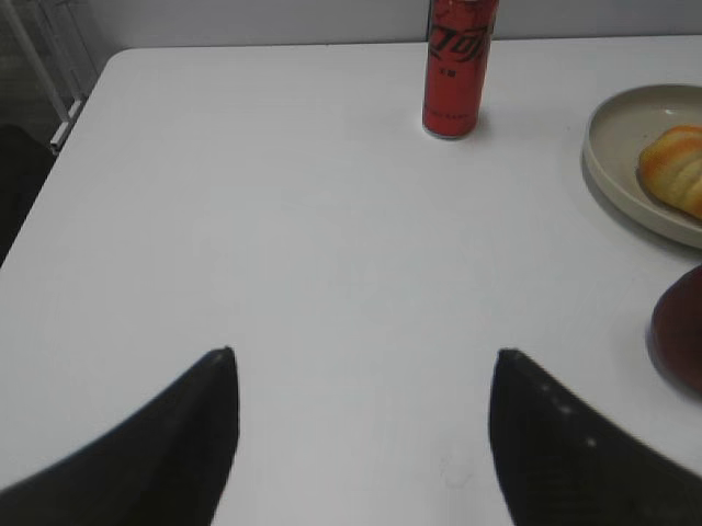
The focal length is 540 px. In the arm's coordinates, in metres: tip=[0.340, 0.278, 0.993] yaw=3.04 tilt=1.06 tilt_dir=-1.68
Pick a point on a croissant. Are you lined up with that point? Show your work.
Croissant: pixel (677, 167)
Spot straight below the gripper: below the picture
Offset right in the picture ≈ 0.263 m
Offset up in the picture ≈ 0.287 m
Picture right, in the arm's axes = (cos(yaw), sin(yaw)) = (cos(3.04), sin(3.04)) = (-0.995, 0.101)
Picture up, in the arm's axes = (-sin(yaw), cos(yaw)) = (-0.101, -0.995)
Move = offset right * picture right + offset up * picture up = 0.263 * (-0.995, 0.101) + 0.287 * (-0.101, -0.995) = (-0.291, -0.259) m
Goal = tip + move = (0.340, 0.278) + (-0.291, -0.259) = (0.049, 0.019) m
Distance to move = sqrt((-0.291)^2 + (-0.259)^2) = 0.390 m
Lined up (within 0.02 m)? 0.390 >= 0.02, so no
